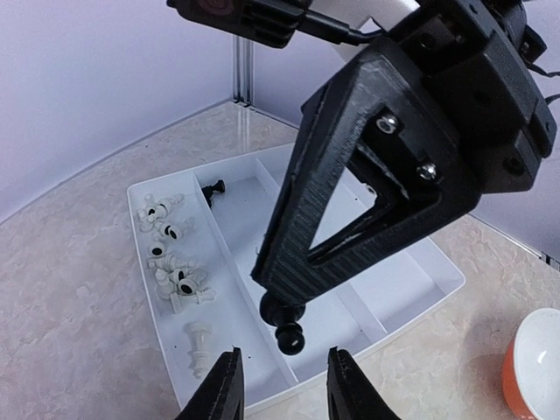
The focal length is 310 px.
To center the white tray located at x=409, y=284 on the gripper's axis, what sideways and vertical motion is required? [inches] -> right: 5.1, down: 4.2
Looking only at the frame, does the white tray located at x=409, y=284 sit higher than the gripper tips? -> yes
